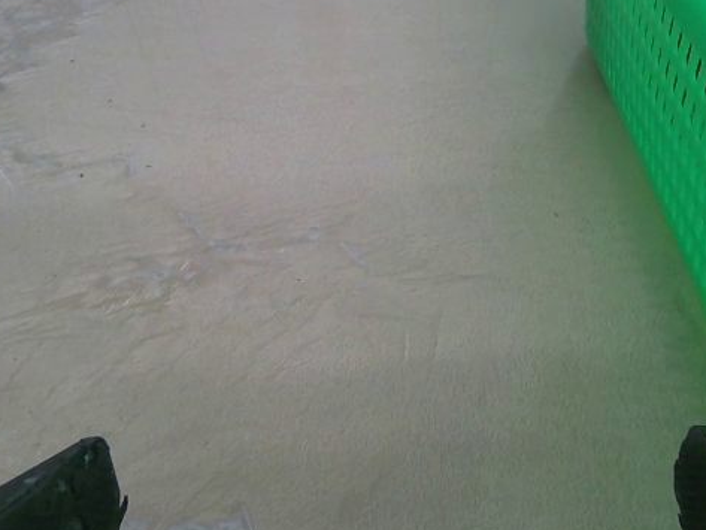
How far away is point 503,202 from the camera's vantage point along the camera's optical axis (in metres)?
0.219

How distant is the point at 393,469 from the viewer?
0.160 metres

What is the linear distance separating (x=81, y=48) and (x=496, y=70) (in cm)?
21.3

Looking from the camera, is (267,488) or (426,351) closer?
(267,488)

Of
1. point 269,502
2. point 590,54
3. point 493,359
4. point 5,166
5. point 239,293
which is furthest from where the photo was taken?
point 590,54

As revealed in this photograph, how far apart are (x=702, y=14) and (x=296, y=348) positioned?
0.142 metres

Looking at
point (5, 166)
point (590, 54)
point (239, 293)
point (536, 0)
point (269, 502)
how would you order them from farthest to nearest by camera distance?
1. point (536, 0)
2. point (590, 54)
3. point (5, 166)
4. point (239, 293)
5. point (269, 502)

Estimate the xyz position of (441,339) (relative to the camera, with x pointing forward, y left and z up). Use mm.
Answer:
(184, -28, -24)

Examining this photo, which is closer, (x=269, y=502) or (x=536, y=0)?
(x=269, y=502)

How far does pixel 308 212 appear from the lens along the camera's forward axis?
22.3cm

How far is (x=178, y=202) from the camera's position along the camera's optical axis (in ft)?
0.757

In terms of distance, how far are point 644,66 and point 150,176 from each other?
0.632 ft

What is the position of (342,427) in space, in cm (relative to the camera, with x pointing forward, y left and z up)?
(16.9, 0.3, -4.7)

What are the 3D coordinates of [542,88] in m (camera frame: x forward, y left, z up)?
(0.262, -0.087, 0.081)

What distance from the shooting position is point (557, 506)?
0.151 m

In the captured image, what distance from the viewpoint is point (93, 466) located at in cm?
9.4

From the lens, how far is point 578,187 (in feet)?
0.728

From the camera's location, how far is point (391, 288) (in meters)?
0.198

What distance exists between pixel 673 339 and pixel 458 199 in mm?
90

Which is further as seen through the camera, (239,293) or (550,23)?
(550,23)

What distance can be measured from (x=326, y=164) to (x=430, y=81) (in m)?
0.073

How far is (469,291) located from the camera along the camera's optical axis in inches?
7.68

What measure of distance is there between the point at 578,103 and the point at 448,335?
0.136 m
